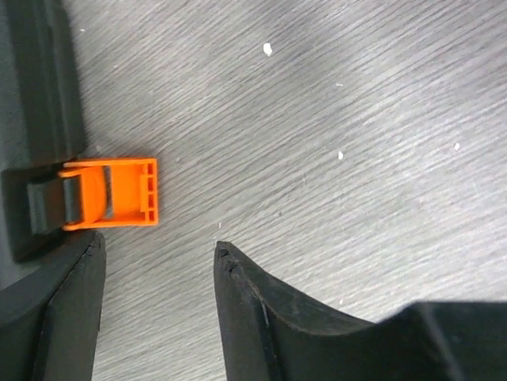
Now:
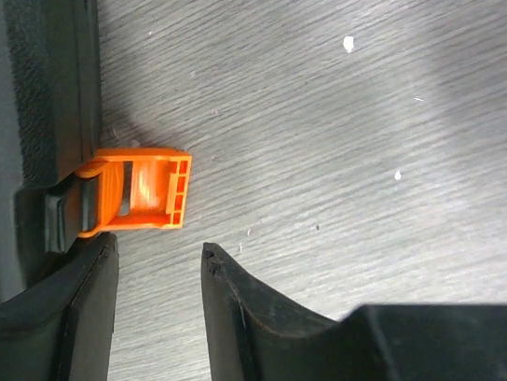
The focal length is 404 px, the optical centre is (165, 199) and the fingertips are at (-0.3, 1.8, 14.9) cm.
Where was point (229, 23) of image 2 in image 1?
[172, 49]
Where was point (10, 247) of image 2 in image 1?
[0, 222]
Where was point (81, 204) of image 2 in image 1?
[63, 198]
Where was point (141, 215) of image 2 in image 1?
[122, 216]
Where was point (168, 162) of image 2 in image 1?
[137, 166]
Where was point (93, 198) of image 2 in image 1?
[75, 195]
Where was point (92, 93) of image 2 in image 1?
[65, 104]
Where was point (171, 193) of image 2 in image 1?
[143, 192]
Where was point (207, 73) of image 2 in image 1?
[161, 90]
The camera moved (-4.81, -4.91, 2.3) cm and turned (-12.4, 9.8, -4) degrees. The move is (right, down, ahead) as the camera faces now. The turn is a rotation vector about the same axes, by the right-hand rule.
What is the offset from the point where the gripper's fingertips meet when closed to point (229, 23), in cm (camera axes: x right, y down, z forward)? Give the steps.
In image 1: (172, 49)
Lens distortion: small
Without the rotation = (172, 49) rotated by (12.4, -9.8, 4) degrees = (114, -65)
Parallax in x = 114 - 229 = -115 px
Pixels from centre = 114 - 165 = -51 px
Depth = (focal length * move right - pixels from centre * move ahead) / parallax = (404 * (-4.81) - (-51) * 2.3) / (-115) = (-1943.24 - (-117.3)) / (-115) = -1825.94 / (-115) = 15.9 cm
Right of the camera = (x - centre x) * depth / focal length = (229 - 165) * 15.9 / 404 = 2.5 cm
Down from the camera = (y - centre y) * depth / focal length = (23 - 199) * 15.9 / 404 = -6.9 cm
From the fingertips = (right, down, depth) - fingertips = (2.5, -6.9, 15.9) - (-0.3, 1.8, 14.9) = (2.8, -8.7, 1.0) cm
Is that point where the fingertips would close? no
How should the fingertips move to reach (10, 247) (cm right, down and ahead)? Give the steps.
In image 1: (0, 222)
Lens distortion: small
Without the rotation = (0, 222) rotated by (12.4, -9.8, 4) degrees = (-89, 116)
Parallax in y = 116 - 247 = -131 px
Pixels from centre = 116 - 199 = -83 px
Depth = (focal length * move down - pixels from centre * move ahead) / parallax = (404 * (-4.91) - (-83) * 2.3) / (-131) = (-1983.64 - (-190.9)) / (-131) = -1792.74 / (-131) = 13.7 cm
Right of the camera = (x - centre x) * depth / focal length = (10 - 165) * 13.7 / 404 = -5.3 cm
Down from the camera = (y - centre y) * depth / focal length = (247 - 199) * 13.7 / 404 = 1.6 cm
From the fingertips = (right, down, depth) - fingertips = (-5.3, 1.6, 13.7) - (-0.3, 1.8, 14.9) = (-5.0, -0.2, -1.2) cm
Is that point where the fingertips would close? maybe
